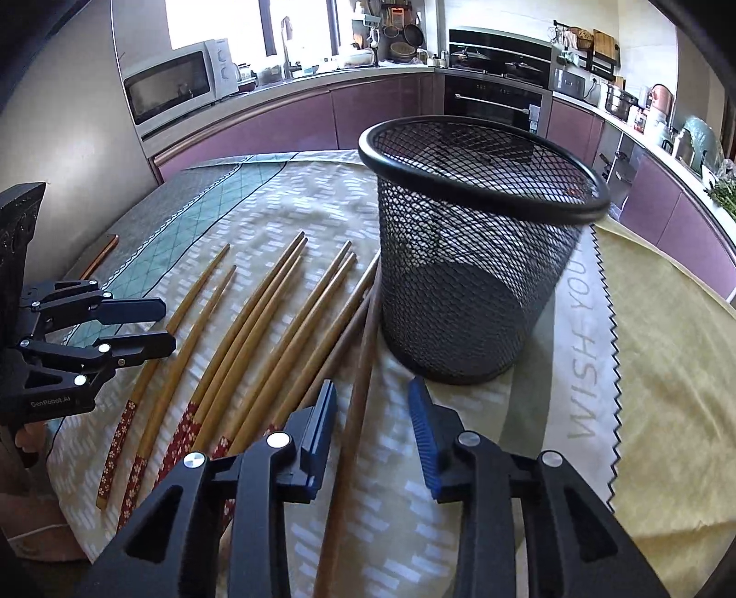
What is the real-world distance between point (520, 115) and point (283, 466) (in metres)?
2.38

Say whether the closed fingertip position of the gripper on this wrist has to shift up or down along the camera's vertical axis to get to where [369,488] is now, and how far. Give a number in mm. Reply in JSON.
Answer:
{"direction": "down", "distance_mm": 33}

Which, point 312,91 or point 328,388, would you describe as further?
point 312,91

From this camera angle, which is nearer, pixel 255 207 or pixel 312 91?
pixel 255 207

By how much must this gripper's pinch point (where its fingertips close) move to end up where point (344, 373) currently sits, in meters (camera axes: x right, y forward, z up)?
(-0.014, 0.005, 0.010)

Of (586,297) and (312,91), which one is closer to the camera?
(586,297)

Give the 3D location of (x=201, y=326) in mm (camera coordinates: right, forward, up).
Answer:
(-108, 159, -5)

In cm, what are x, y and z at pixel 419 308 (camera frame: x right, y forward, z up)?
(1.8, 10.3, 0.4)

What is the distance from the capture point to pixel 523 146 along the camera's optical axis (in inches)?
3.80

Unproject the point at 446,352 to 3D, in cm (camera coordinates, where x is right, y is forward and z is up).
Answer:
(3.1, 11.2, -1.4)

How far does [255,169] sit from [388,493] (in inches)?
14.67

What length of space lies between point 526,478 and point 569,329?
0.12 meters

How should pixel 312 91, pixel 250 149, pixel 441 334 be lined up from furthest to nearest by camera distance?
pixel 312 91, pixel 250 149, pixel 441 334

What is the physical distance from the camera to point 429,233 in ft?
0.25

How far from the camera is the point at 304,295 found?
0.17 meters

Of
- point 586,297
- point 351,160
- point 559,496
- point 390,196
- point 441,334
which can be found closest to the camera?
point 559,496

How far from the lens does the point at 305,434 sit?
0.08 m

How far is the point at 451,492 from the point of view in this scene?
2.45 inches

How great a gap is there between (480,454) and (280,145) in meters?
0.94

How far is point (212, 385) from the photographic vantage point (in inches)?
5.10

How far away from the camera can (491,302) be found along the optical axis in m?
0.09

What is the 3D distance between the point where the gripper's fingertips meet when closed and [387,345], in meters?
0.03

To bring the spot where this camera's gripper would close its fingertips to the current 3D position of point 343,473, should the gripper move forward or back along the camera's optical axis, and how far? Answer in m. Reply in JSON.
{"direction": "back", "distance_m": 0.027}

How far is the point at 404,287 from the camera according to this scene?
0.10 meters

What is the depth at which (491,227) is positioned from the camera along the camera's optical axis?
0.06 meters

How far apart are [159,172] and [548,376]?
2.422 feet

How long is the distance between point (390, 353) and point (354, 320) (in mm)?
27
